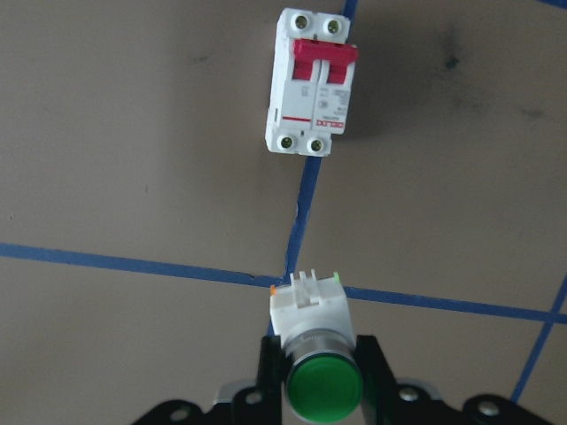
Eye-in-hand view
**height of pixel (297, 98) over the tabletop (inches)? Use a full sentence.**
Pixel (297, 98) is 2.6 inches above the tabletop.

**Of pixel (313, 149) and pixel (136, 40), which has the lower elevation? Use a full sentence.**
Of pixel (313, 149) and pixel (136, 40), pixel (136, 40) is lower.

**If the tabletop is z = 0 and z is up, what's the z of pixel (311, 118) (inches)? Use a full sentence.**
Pixel (311, 118) is 2.6 inches above the tabletop.

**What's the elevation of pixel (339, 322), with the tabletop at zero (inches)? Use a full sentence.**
Relative to the tabletop, the height of pixel (339, 322) is 5.6 inches.

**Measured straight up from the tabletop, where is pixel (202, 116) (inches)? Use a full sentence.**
Pixel (202, 116) is 0.0 inches above the tabletop.

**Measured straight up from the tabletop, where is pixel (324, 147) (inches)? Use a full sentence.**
Measured up from the tabletop, pixel (324, 147) is at 1.7 inches.

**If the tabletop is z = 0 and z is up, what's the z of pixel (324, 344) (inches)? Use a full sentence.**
Measured up from the tabletop, pixel (324, 344) is at 6.3 inches.

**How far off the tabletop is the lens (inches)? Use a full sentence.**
The lens's height over the tabletop is 11.0 inches.

